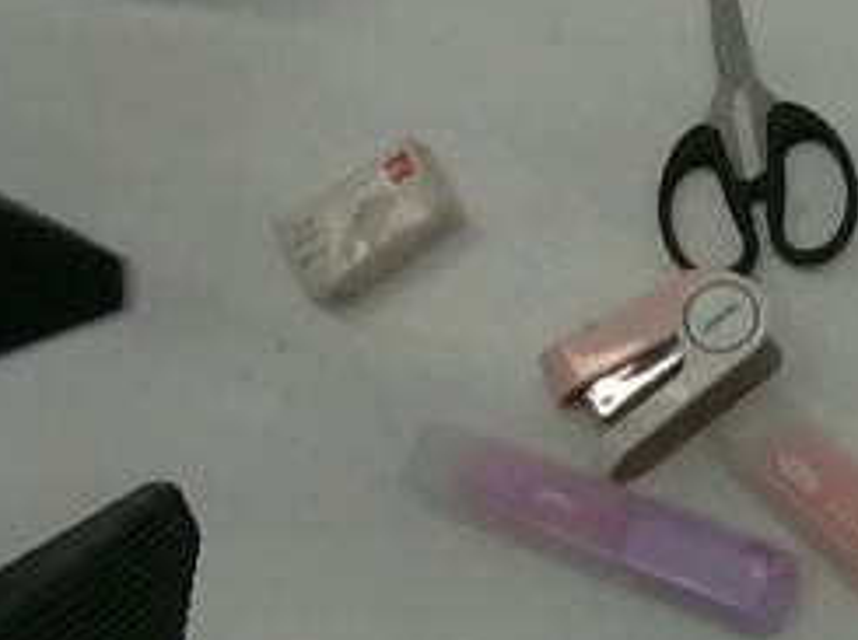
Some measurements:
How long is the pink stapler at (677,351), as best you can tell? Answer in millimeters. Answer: 56 millimeters
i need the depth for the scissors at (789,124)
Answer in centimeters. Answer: 40.7 centimeters
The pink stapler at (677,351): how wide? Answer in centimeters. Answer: 3.9 centimeters
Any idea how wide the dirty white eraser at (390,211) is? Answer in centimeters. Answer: 3.4 centimeters
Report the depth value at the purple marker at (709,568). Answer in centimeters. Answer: 36.5 centimeters
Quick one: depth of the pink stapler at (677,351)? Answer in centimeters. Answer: 37.8 centimeters
